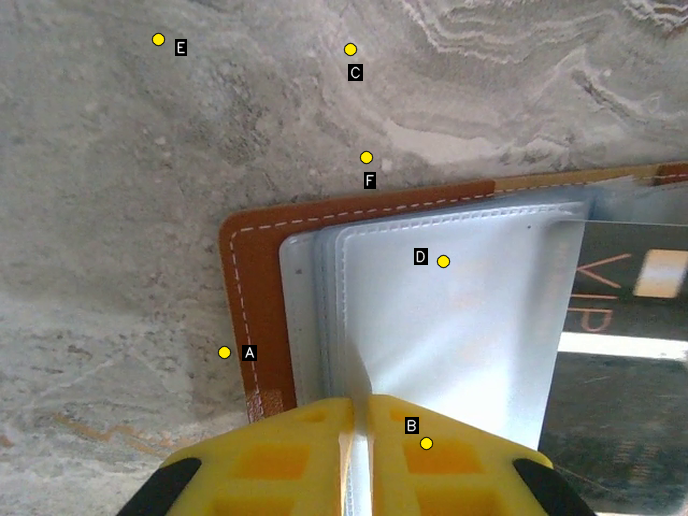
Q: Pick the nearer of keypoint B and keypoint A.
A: keypoint B
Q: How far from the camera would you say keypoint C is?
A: 7.3 centimetres
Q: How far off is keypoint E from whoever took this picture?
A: 6.4 centimetres
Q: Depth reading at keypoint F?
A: 8.2 centimetres
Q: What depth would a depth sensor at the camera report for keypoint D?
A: 8.6 centimetres
